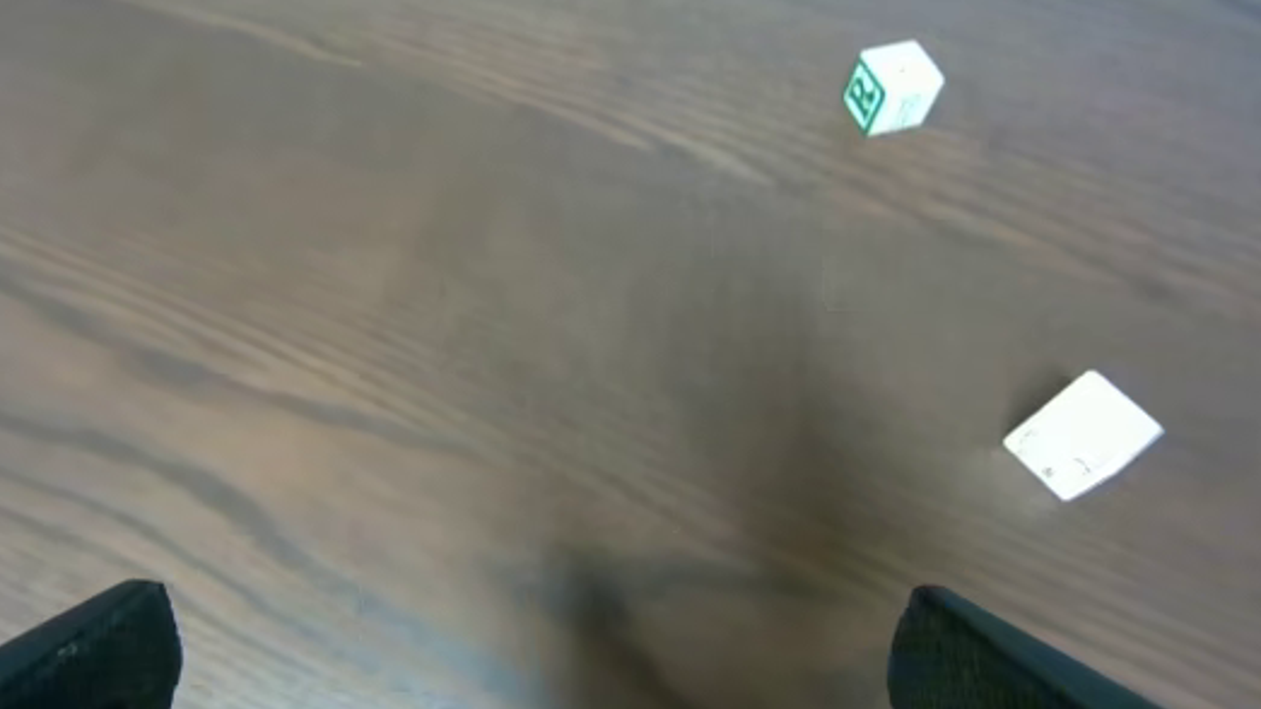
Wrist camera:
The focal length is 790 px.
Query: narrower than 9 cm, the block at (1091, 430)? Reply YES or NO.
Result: YES.
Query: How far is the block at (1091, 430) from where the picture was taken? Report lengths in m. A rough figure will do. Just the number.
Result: 0.28
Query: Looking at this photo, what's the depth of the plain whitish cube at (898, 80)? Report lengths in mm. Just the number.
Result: 371
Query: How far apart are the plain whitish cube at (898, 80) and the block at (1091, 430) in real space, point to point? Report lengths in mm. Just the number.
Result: 184
